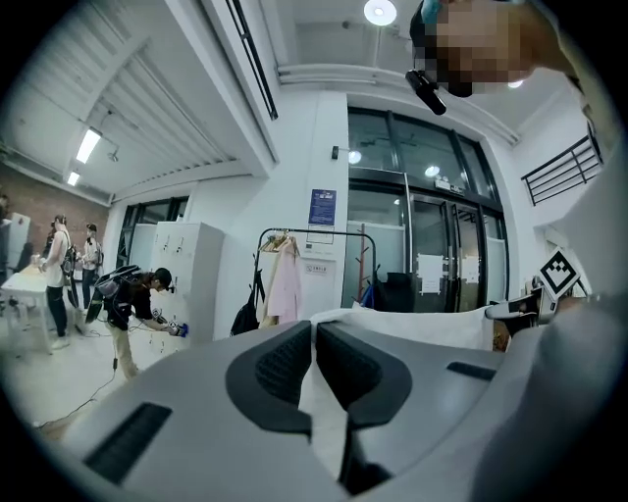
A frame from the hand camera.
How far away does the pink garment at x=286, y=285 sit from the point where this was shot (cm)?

110.6 centimeters

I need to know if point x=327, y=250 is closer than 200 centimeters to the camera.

yes

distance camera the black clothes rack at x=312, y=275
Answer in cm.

167.9 centimeters

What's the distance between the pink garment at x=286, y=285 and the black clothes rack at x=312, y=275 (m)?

0.609 meters

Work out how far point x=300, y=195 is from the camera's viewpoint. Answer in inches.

70.8 inches

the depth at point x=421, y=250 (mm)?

1925 millimeters

